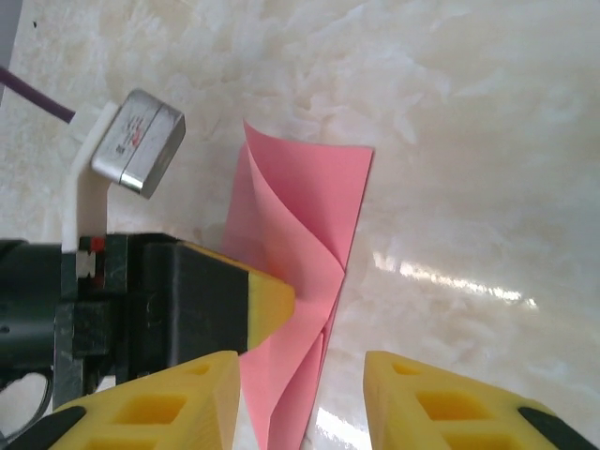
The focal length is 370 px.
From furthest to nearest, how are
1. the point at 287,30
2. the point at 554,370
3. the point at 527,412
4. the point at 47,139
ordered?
the point at 47,139, the point at 287,30, the point at 554,370, the point at 527,412

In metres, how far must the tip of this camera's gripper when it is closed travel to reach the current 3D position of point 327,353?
0.105

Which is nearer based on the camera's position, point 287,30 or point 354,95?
point 354,95

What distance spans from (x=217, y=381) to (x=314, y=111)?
176mm

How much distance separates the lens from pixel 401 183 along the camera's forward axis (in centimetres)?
18.2

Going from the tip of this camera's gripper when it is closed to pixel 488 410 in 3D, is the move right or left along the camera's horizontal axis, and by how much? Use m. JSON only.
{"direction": "right", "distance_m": 0.031}

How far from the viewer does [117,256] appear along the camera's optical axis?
0.467 ft

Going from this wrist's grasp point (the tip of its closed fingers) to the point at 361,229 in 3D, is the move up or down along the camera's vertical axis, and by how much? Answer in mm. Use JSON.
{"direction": "up", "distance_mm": 35}

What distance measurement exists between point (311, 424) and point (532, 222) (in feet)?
0.475

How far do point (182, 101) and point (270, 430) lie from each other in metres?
0.241

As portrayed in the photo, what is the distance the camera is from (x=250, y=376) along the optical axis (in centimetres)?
21.9

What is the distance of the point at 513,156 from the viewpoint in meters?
0.156

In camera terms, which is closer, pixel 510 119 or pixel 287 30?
pixel 510 119

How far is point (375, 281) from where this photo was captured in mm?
183

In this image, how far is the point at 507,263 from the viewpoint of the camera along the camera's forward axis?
15.3cm

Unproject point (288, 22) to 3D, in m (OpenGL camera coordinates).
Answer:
(-0.008, 0.133, -0.236)

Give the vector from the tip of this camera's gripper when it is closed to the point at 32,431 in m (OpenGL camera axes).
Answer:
(-0.043, 0.003, 0.036)

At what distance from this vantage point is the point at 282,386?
0.206m

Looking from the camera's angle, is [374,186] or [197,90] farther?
[197,90]

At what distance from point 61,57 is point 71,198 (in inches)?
15.23

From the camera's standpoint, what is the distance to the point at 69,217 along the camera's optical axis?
0.474ft

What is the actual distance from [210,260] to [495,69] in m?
0.151

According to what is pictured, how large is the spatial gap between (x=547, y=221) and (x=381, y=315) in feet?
0.269

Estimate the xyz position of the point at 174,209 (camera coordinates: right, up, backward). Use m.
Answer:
(-0.095, 0.015, -0.277)

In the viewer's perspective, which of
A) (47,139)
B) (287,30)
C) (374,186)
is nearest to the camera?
(374,186)

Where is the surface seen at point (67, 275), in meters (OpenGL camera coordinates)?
(-0.085, -0.017, -0.134)

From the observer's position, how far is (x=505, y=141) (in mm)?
158
